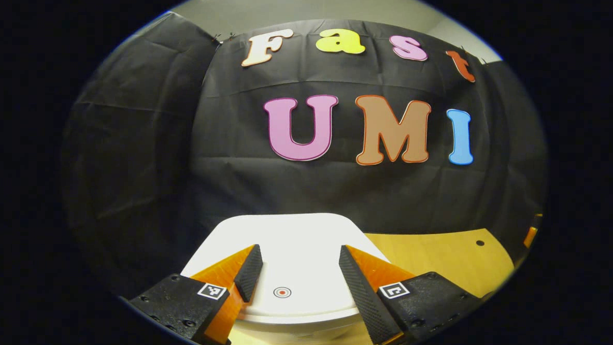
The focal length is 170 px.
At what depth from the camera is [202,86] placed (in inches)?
24.89

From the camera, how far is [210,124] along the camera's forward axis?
686 millimetres

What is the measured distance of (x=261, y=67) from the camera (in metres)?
0.62

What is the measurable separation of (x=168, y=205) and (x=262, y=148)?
0.53 m

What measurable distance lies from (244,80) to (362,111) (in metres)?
0.57

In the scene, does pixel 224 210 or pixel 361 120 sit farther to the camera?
pixel 224 210

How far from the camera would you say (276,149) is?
0.69m

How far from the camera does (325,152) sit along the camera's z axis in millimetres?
653

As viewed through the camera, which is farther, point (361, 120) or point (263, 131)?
point (263, 131)

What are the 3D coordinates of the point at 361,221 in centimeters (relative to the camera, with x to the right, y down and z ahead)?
(25.5, 25.6, 68.8)

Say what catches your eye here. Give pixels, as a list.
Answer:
- white bin lid [302,246]

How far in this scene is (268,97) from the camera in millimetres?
644

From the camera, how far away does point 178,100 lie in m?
0.49

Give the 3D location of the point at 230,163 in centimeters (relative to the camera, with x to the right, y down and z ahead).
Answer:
(-36.1, -4.7, 71.8)

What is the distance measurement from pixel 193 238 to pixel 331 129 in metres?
0.94

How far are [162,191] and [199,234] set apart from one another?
0.40 m

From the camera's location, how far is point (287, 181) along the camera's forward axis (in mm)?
706
